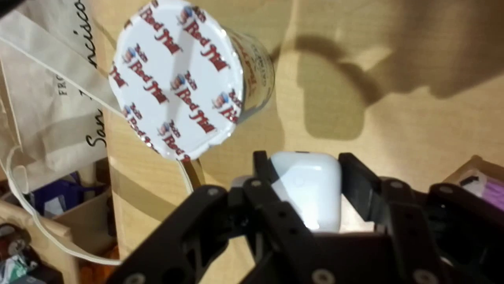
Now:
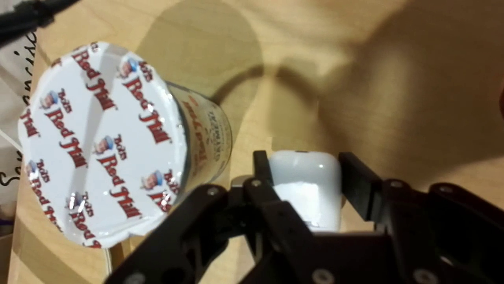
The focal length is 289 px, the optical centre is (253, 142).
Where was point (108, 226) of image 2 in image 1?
[192, 142]
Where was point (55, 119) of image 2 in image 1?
[137, 69]
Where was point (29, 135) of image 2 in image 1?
[119, 86]
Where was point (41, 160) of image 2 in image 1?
[132, 103]
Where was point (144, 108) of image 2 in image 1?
[203, 45]
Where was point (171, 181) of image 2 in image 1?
[235, 98]
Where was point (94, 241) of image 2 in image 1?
[184, 155]
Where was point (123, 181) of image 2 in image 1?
[197, 106]
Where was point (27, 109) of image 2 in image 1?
[113, 66]
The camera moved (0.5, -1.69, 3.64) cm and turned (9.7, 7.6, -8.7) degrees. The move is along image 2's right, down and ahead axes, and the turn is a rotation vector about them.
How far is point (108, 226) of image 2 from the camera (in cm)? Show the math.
Match in image 1: (192, 142)
Lens distortion: small
Corrected for the turn = (192, 142) rotated by (-9.7, -7.6, 8.7) degrees = (147, 179)
Parallax in y = 179 - 226 = -47 px
Pixels from centre = 179 - 142 = 37 px
Depth = (focal length * move down - pixels from centre * move ahead) / parallax = (289 * (-1.69) - 37 * 3.64) / (-47) = (-488.41 - 134.68) / (-47) = -623.09 / (-47) = 13.3 cm
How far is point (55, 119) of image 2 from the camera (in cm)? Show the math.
Match in image 1: (137, 69)
Lens distortion: small
Corrected for the turn = (137, 69) rotated by (-9.7, -7.6, 8.7) degrees = (104, 96)
Parallax in x = 104 - 55 = 49 px
Pixels from centre = 104 - 253 = -149 px
Depth = (focal length * move right - pixels from centre * move ahead) / parallax = (289 * 0.5 - (-149) * 3.64) / 49 = (144.5 - (-542.36)) / 49 = 686.86 / 49 = 14.0 cm
